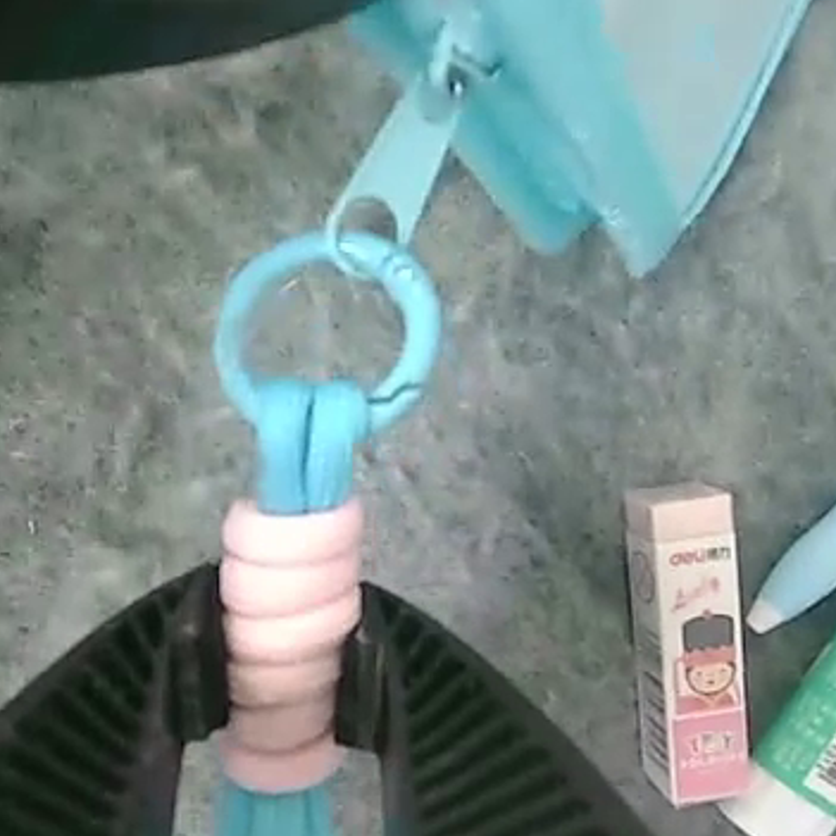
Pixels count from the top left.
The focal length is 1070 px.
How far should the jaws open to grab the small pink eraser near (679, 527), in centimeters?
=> Around 2.0 centimeters across.
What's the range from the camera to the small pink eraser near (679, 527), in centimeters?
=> The depth is 20.1 centimeters.
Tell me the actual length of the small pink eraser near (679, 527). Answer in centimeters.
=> Probably 6.1 centimeters.
